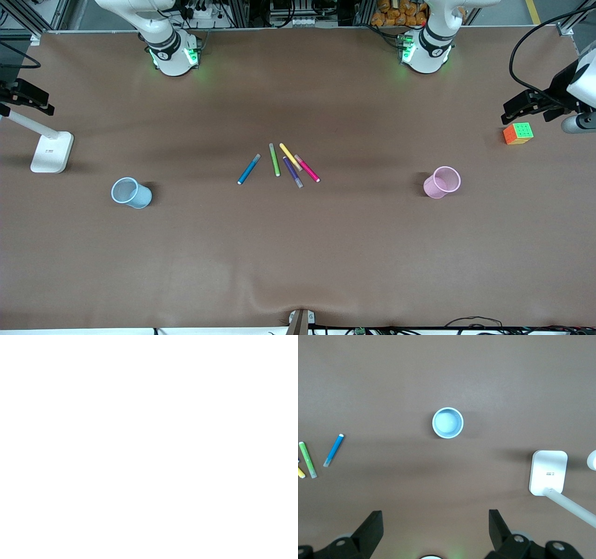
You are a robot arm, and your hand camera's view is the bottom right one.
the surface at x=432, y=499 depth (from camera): 67 centimetres
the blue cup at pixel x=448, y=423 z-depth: 61 centimetres
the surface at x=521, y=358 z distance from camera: 58 centimetres
